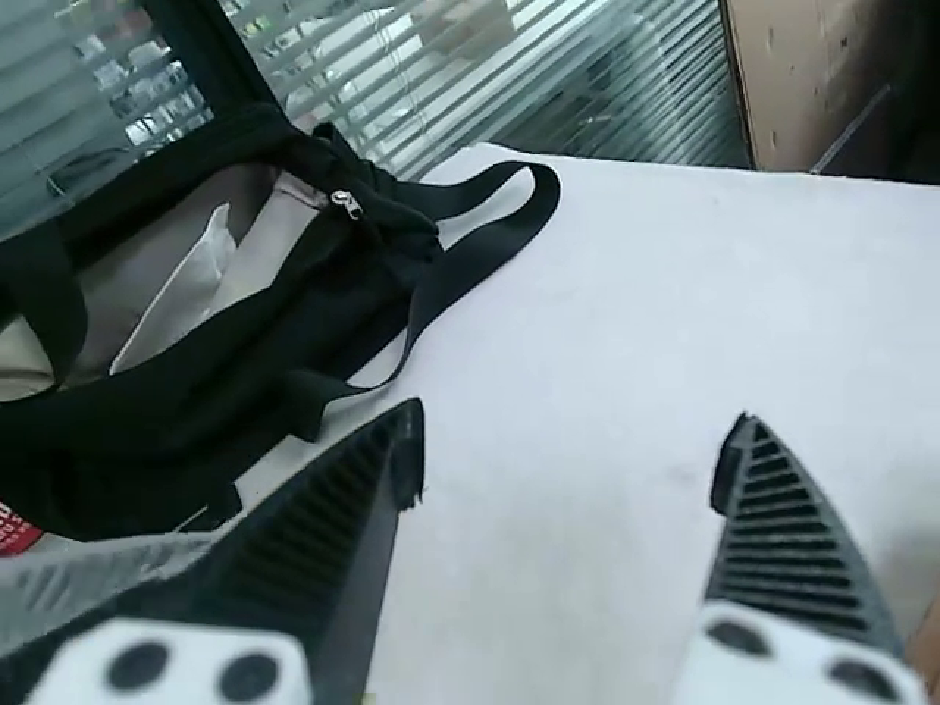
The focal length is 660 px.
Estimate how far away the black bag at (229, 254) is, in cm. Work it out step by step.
Real size ~ 22.6 cm
Endpoints: (166, 147), (323, 414)
Apparent size = sqrt((323 - 166)**2 + (414 - 147)**2) = 310 px
Depth = focal length * real size / apparent size = 660 * 22.6 / 310 = 48.1 cm
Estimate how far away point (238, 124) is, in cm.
50.3
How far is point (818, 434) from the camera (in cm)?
34.3
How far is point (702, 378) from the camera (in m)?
0.405
